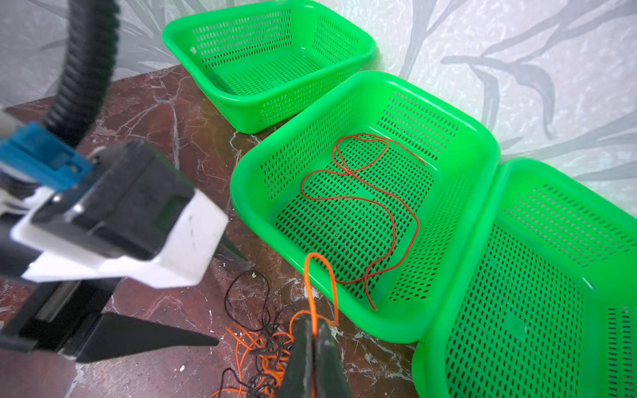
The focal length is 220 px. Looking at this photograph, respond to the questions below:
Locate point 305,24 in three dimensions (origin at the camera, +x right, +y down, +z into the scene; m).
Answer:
(-0.012, -0.416, 0.566)

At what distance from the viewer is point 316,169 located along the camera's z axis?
397mm

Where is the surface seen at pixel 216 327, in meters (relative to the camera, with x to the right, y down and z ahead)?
(-0.110, 0.140, 0.264)

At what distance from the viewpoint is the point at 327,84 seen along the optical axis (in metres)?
0.431

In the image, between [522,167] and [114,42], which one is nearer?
[114,42]

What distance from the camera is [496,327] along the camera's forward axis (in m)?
0.295

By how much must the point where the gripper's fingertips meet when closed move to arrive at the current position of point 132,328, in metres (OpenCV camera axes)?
(-0.095, 0.014, 0.027)

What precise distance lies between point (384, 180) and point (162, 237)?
380mm

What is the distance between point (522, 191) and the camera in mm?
351

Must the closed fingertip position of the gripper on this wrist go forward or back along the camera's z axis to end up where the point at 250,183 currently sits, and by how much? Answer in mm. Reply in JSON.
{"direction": "forward", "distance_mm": 178}

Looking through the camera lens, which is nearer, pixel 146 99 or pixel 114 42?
pixel 114 42

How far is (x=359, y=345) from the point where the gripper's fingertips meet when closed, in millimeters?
222

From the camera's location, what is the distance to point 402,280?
0.960 feet

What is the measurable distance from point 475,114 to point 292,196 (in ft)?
1.211

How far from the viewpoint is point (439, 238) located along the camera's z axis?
0.290 meters

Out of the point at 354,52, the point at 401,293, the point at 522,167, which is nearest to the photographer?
the point at 401,293

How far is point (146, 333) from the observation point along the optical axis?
0.126 m

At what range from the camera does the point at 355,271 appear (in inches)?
12.33

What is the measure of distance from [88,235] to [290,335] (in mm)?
255

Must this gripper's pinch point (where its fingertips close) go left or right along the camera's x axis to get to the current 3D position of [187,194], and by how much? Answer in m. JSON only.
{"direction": "left", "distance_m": 0.044}

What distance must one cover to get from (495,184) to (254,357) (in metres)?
0.360

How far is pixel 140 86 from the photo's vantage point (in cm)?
45.9

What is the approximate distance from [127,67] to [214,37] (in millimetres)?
222

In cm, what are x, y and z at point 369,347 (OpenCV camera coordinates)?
(7.3, 16.8, 27.4)

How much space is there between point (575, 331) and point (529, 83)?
1.117 ft

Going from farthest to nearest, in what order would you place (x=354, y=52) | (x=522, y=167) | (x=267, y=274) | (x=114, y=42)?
1. (x=354, y=52)
2. (x=522, y=167)
3. (x=267, y=274)
4. (x=114, y=42)

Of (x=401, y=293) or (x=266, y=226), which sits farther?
(x=401, y=293)
